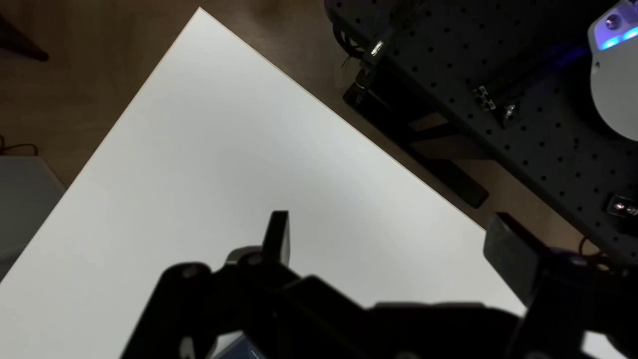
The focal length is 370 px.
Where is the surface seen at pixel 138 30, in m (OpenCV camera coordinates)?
(-0.642, -0.531, 1.289)

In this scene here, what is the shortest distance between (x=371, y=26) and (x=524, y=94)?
0.670ft

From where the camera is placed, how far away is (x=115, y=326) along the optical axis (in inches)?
23.06

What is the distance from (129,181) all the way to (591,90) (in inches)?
24.99

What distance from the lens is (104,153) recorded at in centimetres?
56.7

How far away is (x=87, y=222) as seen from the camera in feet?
1.887

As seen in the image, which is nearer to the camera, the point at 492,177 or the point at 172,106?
the point at 172,106

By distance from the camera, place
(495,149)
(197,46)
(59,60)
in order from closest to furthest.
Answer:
(495,149)
(197,46)
(59,60)

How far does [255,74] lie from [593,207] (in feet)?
1.601

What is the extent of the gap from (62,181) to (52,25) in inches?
21.80

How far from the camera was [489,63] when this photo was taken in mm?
447

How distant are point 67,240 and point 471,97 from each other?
0.630m

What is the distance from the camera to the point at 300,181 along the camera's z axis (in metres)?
0.558

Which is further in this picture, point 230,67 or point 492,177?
point 492,177

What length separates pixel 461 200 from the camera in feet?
4.628

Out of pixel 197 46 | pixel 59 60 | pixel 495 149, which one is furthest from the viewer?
pixel 59 60

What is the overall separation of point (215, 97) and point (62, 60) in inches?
43.71

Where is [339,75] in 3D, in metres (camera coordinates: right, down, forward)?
(0.068, -0.394, 1.354)

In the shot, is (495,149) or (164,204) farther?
(164,204)

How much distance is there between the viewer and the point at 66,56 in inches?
51.24

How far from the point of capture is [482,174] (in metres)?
1.405

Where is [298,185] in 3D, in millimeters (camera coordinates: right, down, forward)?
(-34, 6, 558)

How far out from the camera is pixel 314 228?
562 mm
